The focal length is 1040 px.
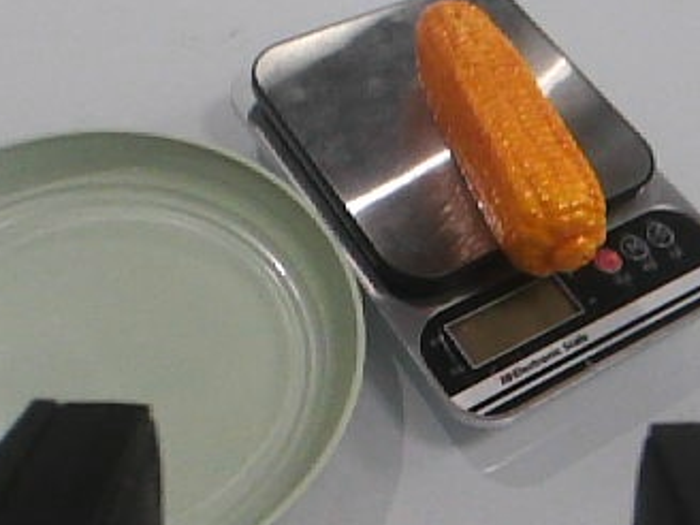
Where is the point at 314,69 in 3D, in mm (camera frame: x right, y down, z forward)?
(-15, -85, 459)

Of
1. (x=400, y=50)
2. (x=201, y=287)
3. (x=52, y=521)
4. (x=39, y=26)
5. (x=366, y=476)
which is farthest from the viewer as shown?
(x=39, y=26)

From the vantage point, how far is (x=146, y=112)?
1.615ft

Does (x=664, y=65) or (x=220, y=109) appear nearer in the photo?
(x=220, y=109)

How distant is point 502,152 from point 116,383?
0.552ft

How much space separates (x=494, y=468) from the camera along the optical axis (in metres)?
0.395

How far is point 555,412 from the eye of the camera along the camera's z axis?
0.410 meters

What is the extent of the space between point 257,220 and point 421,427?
11.0 centimetres

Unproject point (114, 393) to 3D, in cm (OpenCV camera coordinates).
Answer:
(-8.7, 4.8, 39.6)

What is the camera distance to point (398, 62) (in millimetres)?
466

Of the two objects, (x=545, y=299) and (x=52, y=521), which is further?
(x=545, y=299)

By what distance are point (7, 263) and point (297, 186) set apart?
4.67 inches

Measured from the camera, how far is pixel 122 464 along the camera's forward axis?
3.98 inches

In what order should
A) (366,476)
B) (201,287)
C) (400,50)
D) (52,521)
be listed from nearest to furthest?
(52,521) < (366,476) < (201,287) < (400,50)

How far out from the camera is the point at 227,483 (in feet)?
1.233

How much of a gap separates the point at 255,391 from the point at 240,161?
97mm

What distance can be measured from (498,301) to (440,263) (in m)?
0.029

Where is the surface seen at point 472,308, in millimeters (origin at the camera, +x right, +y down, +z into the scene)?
(48, 18, 407)

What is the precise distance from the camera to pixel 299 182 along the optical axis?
43.7cm

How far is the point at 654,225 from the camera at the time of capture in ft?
1.440

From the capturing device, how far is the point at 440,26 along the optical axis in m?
0.430

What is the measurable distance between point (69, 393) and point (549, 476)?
0.182 m

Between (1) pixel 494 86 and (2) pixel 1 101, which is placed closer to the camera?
(1) pixel 494 86
